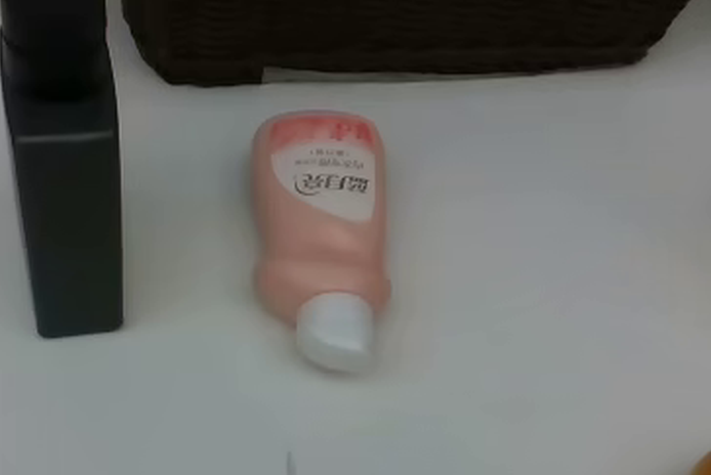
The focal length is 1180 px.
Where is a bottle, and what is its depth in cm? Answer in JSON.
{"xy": [59, 88], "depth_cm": 36.9}
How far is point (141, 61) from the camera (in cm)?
53.7
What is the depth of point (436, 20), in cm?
51.0
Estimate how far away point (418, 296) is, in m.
0.471
